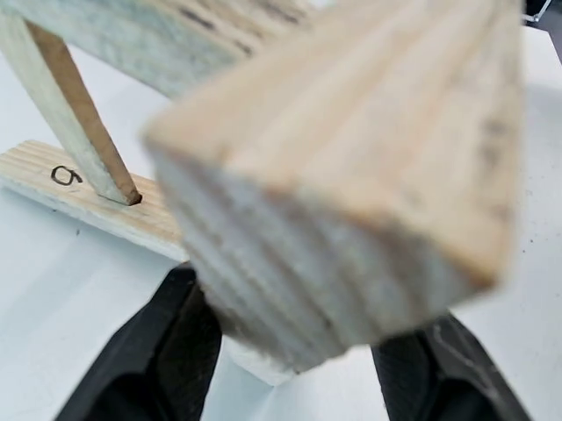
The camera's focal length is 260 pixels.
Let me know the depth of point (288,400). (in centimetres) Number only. 12.9
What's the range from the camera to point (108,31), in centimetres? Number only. 5.6
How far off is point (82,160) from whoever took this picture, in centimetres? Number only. 13.5
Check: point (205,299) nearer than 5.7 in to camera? Yes
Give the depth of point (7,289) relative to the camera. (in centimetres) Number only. 14.9
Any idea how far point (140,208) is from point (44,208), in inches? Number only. 3.0
